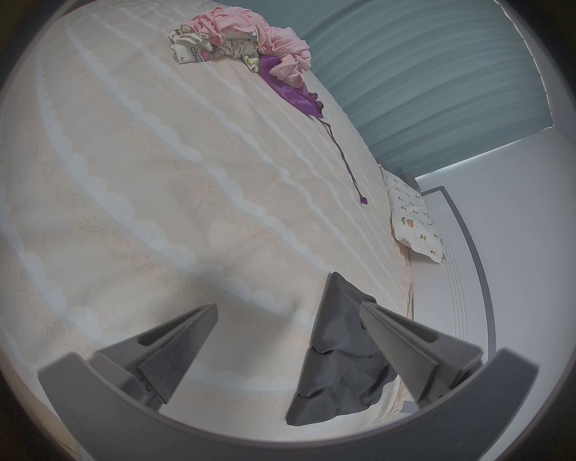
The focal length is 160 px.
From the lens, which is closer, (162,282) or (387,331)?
(387,331)

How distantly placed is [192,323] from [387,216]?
2.681 feet

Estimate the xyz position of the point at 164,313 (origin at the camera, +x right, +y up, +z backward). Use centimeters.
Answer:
(-8.4, -5.6, -8.1)

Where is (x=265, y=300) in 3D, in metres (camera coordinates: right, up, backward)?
(-0.021, -0.067, -0.140)

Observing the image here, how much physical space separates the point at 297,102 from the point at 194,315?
0.424m

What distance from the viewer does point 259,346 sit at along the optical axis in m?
0.120

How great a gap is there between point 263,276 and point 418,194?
53.96 inches

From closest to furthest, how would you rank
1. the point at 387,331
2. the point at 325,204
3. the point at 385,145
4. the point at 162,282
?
the point at 387,331 < the point at 162,282 < the point at 325,204 < the point at 385,145

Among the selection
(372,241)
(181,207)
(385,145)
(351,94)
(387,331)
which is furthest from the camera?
(385,145)

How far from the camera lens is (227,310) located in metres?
0.114

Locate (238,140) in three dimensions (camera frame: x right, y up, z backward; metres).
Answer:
(-0.058, 0.107, -0.165)

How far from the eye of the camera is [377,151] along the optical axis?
1.263 m

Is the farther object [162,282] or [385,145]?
[385,145]

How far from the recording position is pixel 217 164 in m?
0.138

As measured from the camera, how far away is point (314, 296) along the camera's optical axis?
7.36 inches

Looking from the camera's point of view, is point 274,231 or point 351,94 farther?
point 351,94

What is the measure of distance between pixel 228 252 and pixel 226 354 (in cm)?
8.5

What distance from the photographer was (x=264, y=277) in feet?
0.482

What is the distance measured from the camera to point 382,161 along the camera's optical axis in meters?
1.286

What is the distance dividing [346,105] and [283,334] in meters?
1.549

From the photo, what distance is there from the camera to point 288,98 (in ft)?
0.949

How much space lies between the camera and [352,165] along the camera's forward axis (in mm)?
473

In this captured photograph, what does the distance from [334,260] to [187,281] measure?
201 millimetres
